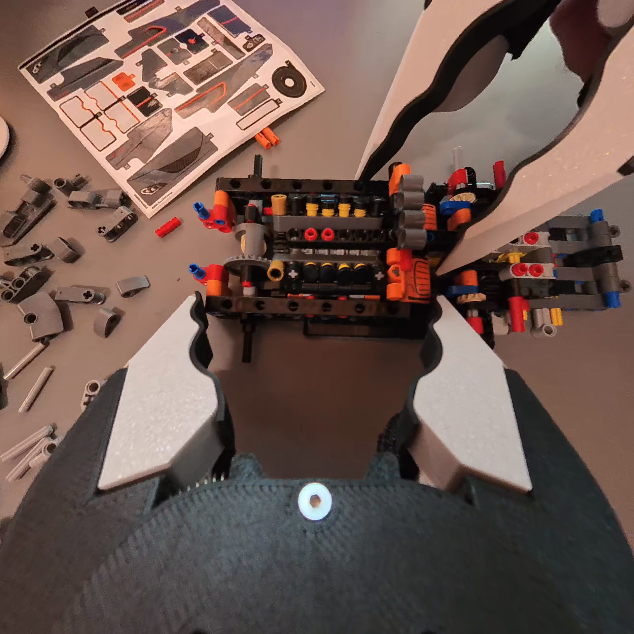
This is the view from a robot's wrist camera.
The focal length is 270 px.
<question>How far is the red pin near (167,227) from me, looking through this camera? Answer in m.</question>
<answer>0.159m</answer>
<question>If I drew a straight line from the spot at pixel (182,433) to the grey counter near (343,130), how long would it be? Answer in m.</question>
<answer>0.202m</answer>
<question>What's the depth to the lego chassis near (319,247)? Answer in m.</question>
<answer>0.136m</answer>
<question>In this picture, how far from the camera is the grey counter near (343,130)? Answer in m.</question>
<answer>0.182m</answer>
